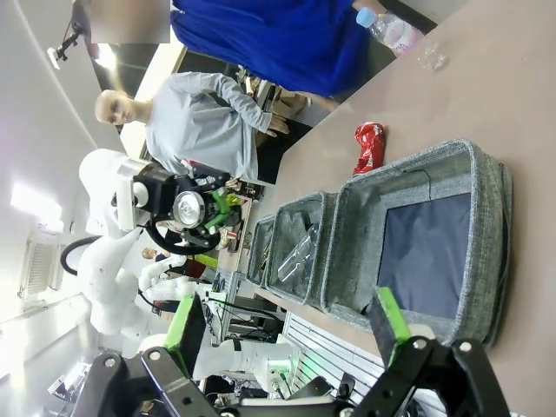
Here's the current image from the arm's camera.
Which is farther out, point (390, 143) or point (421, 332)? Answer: point (390, 143)
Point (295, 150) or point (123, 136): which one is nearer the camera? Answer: point (295, 150)
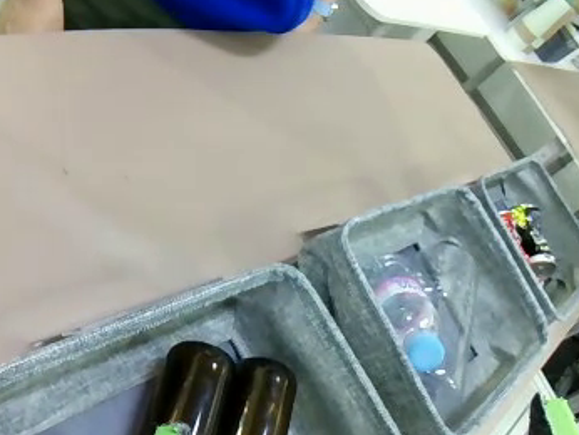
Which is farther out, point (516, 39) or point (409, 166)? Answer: point (516, 39)
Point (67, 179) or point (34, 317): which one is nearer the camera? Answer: point (34, 317)
